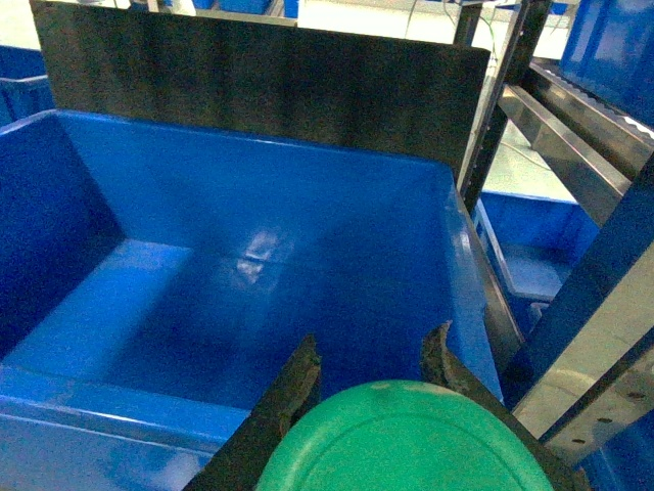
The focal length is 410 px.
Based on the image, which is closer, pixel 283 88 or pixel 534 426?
pixel 534 426

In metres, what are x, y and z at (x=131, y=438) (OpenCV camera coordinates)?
(-0.087, 0.081, 0.179)

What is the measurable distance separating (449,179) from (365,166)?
88 millimetres

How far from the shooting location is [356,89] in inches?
16.39

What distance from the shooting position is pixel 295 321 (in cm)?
45.7

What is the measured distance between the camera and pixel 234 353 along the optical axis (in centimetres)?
42.2

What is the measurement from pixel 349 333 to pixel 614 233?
27.8cm

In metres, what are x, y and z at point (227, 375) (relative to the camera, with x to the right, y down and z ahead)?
(-0.102, 0.119, 0.401)

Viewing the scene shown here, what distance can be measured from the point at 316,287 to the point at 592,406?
297 millimetres

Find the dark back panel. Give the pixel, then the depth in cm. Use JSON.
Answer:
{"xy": [257, 83], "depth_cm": 42.9}

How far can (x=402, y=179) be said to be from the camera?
1.437 feet

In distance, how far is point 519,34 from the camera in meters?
0.737

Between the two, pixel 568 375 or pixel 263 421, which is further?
pixel 568 375

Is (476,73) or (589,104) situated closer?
(476,73)

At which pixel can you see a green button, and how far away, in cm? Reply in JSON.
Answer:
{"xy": [409, 445], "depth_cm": 6.3}

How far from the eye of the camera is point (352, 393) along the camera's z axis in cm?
7.2

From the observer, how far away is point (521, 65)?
2.514 feet

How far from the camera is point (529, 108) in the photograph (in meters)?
0.641

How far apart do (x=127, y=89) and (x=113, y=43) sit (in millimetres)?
46
